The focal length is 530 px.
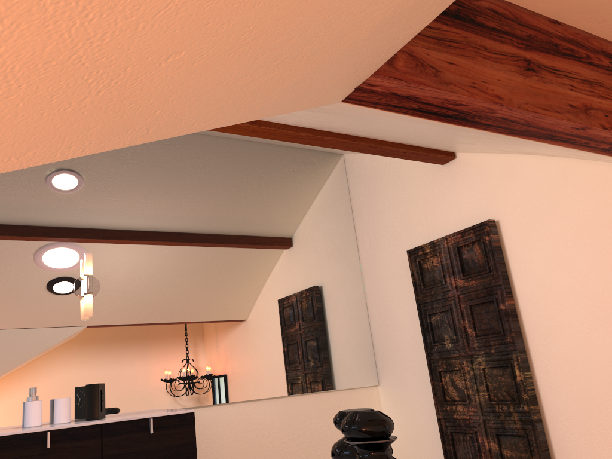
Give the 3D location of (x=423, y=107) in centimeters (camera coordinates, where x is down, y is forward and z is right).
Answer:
(-35, 130, 29)

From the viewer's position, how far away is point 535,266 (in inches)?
98.0

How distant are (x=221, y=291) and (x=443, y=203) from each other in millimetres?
1389

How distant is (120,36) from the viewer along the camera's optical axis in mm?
424

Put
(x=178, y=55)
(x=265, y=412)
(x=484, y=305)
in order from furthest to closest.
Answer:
(x=265, y=412), (x=484, y=305), (x=178, y=55)

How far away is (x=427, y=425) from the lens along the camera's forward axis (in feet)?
10.2

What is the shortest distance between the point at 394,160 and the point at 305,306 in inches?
43.4

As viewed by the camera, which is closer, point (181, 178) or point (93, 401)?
point (93, 401)

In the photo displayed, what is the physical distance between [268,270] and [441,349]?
115 cm

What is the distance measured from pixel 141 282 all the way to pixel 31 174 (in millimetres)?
808

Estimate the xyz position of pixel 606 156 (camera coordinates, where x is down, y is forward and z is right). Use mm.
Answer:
(-320, 1809, 1026)

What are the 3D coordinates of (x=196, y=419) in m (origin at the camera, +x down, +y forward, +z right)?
(0.92, 2.88, -0.59)

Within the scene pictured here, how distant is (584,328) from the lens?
227 centimetres

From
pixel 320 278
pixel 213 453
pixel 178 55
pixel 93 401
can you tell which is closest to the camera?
pixel 178 55

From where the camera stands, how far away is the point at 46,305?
2654 millimetres

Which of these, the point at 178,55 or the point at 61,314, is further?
the point at 61,314

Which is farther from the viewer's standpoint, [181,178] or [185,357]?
[181,178]

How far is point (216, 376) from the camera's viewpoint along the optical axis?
2980mm

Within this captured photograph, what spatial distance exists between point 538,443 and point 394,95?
1896mm

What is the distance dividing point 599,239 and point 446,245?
0.82 metres

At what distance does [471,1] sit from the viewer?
1.42 meters

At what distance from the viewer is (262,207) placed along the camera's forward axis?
3450mm

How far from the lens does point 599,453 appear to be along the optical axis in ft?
7.28
